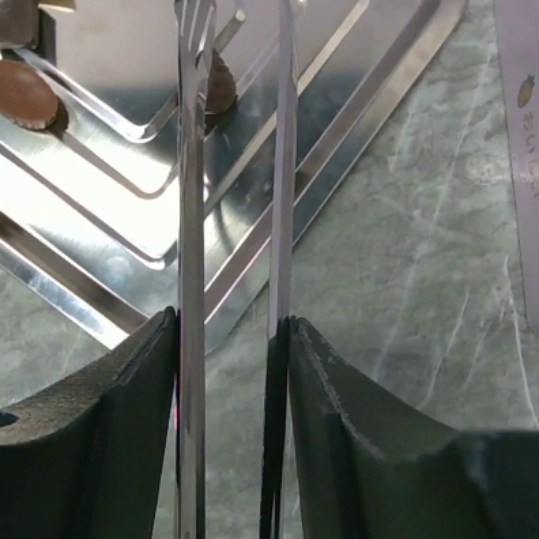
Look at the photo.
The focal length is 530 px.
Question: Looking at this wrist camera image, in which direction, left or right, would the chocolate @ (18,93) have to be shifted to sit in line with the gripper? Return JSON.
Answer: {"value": "right"}

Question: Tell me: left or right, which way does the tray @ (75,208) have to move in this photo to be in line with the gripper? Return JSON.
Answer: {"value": "right"}

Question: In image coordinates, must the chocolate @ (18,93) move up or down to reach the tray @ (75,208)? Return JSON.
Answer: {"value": "down"}

